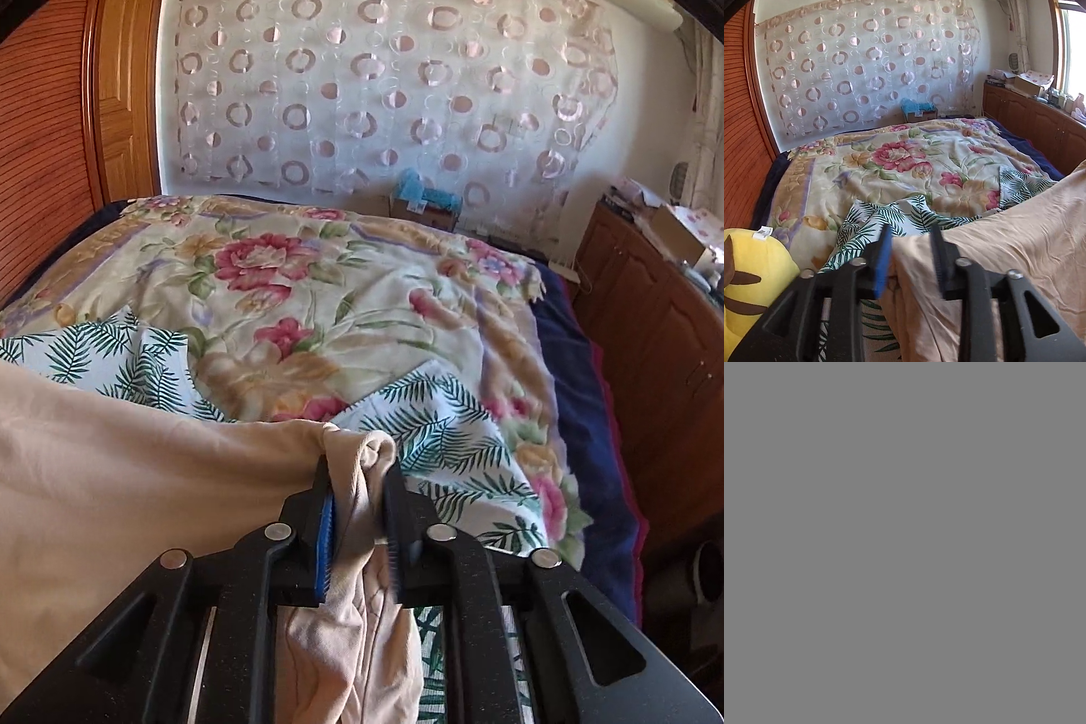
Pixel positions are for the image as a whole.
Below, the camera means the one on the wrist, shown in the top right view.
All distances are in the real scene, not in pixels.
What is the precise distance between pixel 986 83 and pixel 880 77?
1.187 metres

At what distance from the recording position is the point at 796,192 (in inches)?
21.98

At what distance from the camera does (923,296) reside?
10.6 cm

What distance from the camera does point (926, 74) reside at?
4.832 ft

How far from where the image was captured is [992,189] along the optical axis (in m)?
0.563

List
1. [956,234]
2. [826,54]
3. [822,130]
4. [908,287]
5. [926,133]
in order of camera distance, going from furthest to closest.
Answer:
[822,130]
[826,54]
[926,133]
[956,234]
[908,287]

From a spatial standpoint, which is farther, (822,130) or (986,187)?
(822,130)

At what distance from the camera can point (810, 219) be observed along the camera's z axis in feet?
1.536

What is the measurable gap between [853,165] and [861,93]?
104.4cm

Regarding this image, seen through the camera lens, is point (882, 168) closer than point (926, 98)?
Yes

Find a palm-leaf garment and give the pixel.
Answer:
(887, 215)

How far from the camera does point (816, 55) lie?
109.2cm

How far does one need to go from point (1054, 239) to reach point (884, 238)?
0.196m

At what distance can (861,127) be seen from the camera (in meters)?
1.639

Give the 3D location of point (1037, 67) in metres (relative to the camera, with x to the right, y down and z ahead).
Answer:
(1.394, -1.254, 1.142)

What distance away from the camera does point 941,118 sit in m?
1.591

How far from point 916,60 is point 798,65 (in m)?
1.108

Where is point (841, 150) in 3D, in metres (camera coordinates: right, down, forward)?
(-0.328, -0.159, 0.853)
